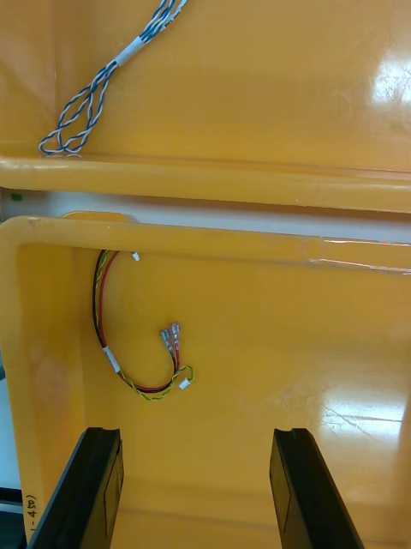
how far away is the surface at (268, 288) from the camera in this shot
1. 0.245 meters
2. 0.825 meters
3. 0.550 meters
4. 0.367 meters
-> 1
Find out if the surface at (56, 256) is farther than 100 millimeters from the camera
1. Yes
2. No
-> 1
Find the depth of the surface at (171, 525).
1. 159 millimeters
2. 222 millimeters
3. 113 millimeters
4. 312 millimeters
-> 4
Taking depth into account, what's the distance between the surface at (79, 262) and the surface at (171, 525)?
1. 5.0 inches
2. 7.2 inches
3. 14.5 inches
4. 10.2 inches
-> 4
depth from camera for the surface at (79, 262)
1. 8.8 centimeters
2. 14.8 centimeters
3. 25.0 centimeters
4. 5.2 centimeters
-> 3
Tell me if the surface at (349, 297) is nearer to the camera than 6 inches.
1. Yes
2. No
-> 2
